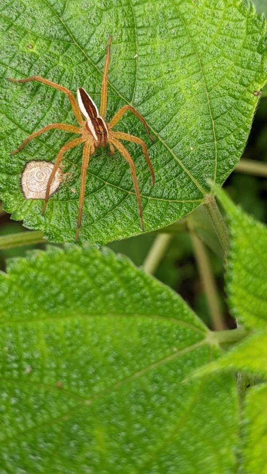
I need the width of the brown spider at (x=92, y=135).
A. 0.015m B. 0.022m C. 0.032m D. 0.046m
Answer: C
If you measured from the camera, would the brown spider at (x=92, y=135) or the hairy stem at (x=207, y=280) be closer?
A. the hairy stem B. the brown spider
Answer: B
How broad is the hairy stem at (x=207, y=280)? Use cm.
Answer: 0.3cm
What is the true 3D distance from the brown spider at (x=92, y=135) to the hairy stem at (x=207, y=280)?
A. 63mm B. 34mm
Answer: A
